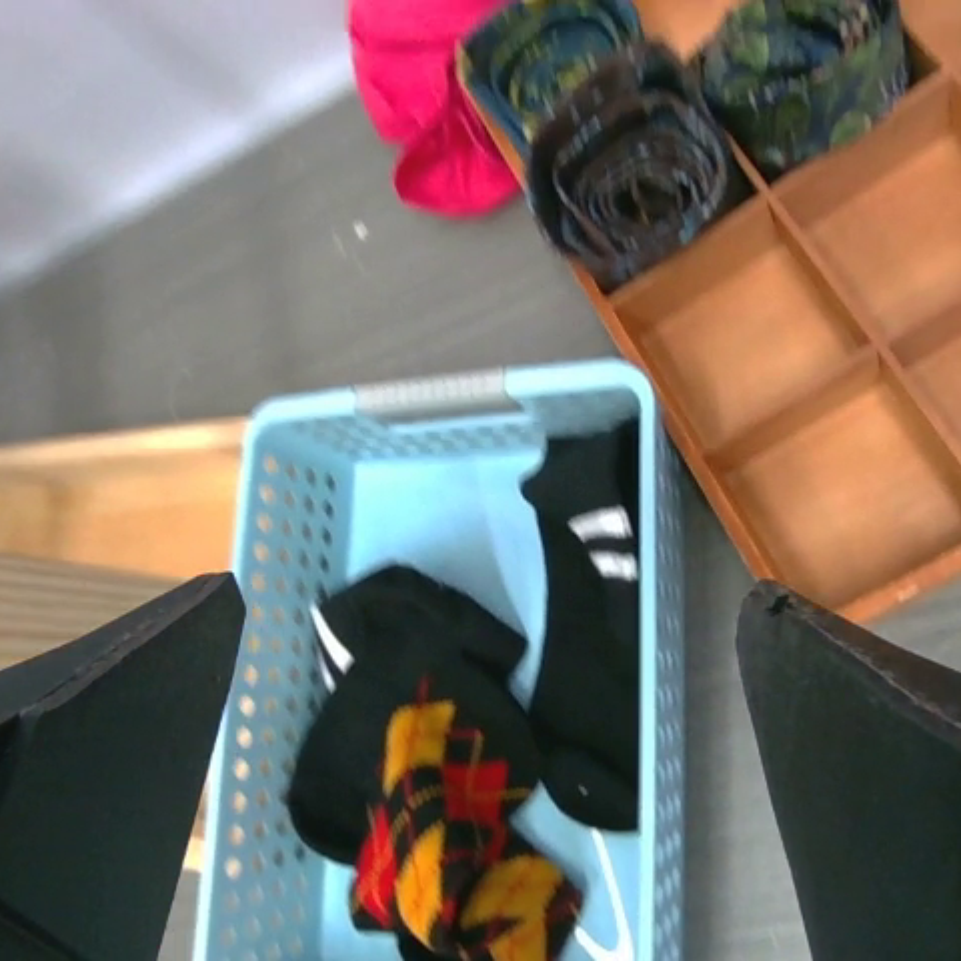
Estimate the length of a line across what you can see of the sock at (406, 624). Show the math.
Real size: about 9.0 cm
Endpoints: (318, 630), (498, 619)
Size in pixels = sqrt((498 - 318)^2 + (630 - 619)^2) = 180 px
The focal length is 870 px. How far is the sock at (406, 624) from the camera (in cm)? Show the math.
Depth = focal length * real size / size in pixels = 870 * 9.0 / 180 = 43.5 cm
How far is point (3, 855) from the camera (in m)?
0.079
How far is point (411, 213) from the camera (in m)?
0.520
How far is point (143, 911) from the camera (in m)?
0.111
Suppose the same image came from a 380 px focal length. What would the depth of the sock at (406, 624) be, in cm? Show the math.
Depth = focal length * real size / size in pixels = 380 * 9.0 / 180 = 19.0 cm
